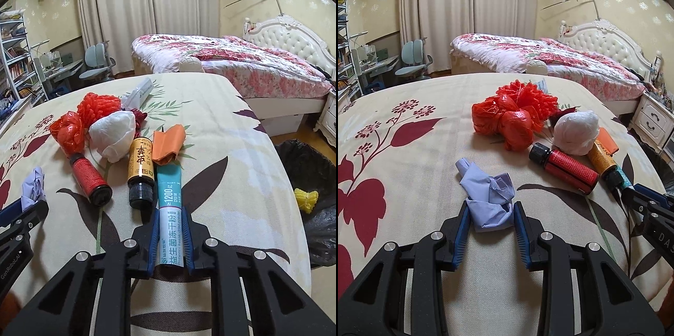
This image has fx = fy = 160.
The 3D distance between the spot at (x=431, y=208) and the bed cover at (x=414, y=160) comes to 6.7 centimeters.
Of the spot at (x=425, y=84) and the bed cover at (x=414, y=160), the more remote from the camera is the spot at (x=425, y=84).
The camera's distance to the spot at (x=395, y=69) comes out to 172.9 centimeters.
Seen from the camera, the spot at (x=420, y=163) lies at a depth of 15.3 centimeters.
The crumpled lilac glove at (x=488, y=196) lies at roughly 11.4 centimeters from the camera.
